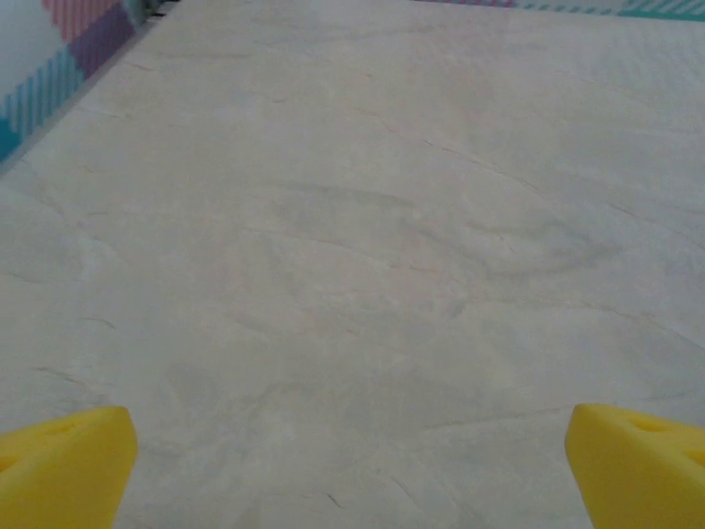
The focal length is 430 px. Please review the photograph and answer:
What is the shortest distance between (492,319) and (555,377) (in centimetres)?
3.2

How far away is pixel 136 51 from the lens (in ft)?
1.068

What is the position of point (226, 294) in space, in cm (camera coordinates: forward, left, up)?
(19.2, 5.3, -1.3)

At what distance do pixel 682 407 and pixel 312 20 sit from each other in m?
0.347

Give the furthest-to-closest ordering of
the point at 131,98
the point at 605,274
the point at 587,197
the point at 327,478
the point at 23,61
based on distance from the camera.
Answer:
the point at 23,61
the point at 131,98
the point at 587,197
the point at 605,274
the point at 327,478

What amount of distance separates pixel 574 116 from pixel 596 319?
0.466ft

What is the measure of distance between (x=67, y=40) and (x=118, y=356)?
32.8cm

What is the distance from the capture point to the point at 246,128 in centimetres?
26.3

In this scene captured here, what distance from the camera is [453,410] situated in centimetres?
15.8

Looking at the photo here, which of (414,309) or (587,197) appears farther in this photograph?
(587,197)

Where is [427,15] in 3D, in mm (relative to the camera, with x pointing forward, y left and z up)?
(342, -65, 199)

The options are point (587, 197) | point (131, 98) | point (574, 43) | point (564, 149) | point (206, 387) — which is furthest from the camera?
point (574, 43)

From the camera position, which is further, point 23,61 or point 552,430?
point 23,61

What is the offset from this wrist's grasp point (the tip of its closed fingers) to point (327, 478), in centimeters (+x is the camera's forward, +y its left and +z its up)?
(5.4, 0.7, -3.7)

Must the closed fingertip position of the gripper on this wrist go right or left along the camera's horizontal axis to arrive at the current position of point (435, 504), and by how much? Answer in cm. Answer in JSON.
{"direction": "right", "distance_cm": 2.9}

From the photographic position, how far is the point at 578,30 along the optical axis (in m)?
0.321

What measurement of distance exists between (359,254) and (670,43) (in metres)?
0.289

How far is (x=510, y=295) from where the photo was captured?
0.611 feet

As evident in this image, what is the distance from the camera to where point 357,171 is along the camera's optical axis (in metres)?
0.236

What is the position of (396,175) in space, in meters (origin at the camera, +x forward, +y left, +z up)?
(0.233, -0.027, 0.048)

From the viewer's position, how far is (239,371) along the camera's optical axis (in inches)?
6.71

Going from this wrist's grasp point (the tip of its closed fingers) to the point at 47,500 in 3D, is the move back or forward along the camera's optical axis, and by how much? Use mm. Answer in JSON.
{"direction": "back", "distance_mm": 24}

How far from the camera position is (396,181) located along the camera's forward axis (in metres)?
0.231

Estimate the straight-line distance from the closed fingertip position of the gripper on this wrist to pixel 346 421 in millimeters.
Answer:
68

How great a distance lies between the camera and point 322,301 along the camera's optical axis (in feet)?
0.617

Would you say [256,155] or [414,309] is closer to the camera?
[414,309]

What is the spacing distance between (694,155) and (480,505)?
22.2 centimetres
